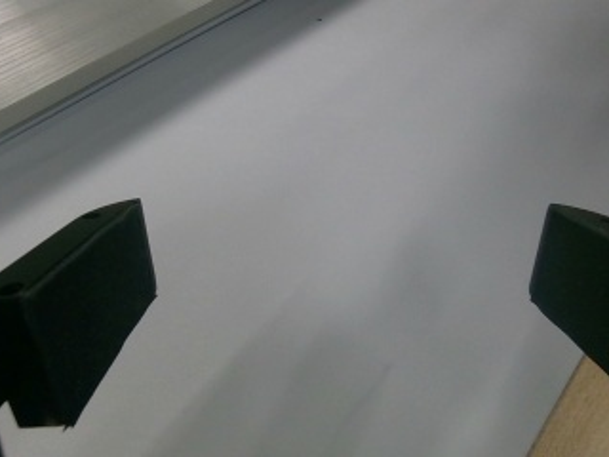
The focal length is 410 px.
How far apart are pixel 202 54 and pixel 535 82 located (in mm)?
181

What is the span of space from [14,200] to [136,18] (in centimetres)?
11.8

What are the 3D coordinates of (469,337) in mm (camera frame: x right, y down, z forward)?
(56, 37, 139)

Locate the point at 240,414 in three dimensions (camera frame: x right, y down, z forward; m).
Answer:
(-0.019, 0.057, 0.127)

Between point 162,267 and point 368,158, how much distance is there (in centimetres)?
9.8

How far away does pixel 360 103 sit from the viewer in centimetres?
20.6

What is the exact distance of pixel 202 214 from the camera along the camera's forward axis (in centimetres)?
17.0

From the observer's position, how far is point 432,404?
0.127 metres

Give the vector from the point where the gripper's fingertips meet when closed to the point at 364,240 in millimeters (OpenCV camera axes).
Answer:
(11, 3, 50)

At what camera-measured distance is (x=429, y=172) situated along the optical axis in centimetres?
18.1

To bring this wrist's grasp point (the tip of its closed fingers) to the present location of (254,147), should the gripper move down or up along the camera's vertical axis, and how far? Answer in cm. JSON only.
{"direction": "up", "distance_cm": 3.9}

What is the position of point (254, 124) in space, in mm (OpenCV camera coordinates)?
(-24, -50, 199)

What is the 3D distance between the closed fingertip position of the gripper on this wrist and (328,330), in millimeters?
44

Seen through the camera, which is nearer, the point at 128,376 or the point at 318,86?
the point at 128,376

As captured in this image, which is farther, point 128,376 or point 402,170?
point 402,170

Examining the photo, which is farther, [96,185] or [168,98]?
[168,98]

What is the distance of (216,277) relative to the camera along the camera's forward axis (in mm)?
153

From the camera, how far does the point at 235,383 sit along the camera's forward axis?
0.432ft

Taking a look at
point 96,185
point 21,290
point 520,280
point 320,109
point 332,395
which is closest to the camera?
point 21,290

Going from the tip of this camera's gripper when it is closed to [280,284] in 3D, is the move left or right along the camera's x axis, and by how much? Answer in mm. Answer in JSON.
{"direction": "left", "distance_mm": 21}

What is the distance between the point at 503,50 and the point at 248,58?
0.144 m

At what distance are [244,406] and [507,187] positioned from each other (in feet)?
0.448

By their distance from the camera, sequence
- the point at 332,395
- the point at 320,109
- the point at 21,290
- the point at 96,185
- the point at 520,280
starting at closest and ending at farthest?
the point at 21,290
the point at 332,395
the point at 520,280
the point at 96,185
the point at 320,109

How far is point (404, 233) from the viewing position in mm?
163

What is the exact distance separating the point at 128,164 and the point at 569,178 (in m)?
0.195

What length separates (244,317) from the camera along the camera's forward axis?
0.145 metres

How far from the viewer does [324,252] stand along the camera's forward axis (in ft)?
0.520
